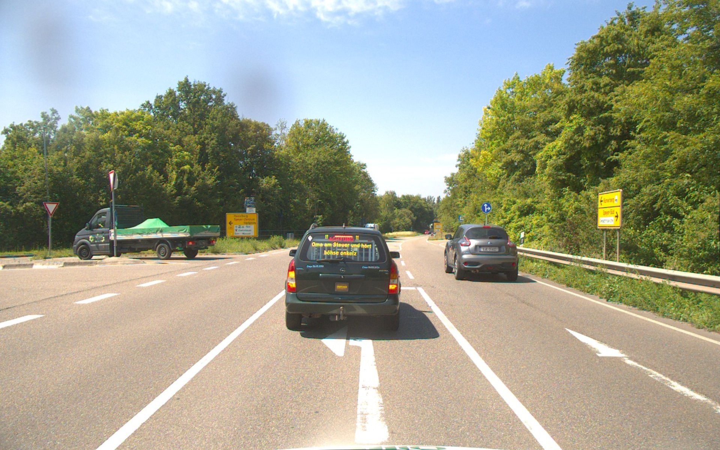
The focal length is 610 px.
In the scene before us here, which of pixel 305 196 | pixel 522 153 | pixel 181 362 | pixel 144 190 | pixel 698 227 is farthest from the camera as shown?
pixel 305 196

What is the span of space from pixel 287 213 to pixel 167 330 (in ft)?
208

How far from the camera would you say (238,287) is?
14.4 meters

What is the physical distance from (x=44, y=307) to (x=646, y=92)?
1519 centimetres

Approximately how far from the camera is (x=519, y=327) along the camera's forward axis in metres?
9.31

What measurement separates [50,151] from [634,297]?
145 ft

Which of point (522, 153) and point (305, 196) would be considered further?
point (305, 196)

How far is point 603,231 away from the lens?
20364 mm

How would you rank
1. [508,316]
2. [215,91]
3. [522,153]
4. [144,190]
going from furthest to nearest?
[215,91] > [144,190] > [522,153] > [508,316]

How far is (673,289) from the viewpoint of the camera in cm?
1071

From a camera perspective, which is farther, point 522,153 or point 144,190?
point 144,190

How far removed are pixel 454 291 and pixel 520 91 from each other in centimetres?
3338

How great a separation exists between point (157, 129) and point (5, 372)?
54652 millimetres

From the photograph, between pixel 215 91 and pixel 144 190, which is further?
pixel 215 91

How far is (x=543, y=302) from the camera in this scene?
12.4 metres

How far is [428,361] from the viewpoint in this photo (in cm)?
682

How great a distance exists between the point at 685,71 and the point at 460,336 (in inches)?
404

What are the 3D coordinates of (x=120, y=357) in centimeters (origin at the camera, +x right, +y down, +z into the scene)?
(-276, 146, 681)

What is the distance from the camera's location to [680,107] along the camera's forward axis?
16.0 m

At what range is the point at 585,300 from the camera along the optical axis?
42.3ft

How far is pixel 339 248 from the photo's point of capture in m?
8.32

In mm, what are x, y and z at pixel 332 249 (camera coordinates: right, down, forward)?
(-536, 442, 9849)

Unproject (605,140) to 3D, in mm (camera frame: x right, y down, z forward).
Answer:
(10375, -3327, 26227)
